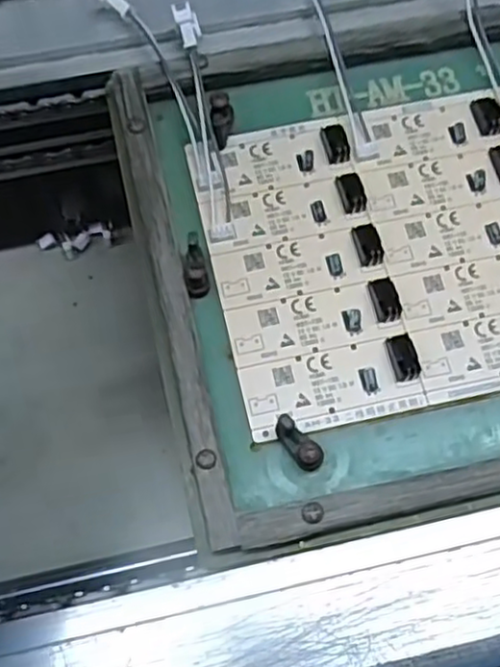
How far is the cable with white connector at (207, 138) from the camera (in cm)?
27.0
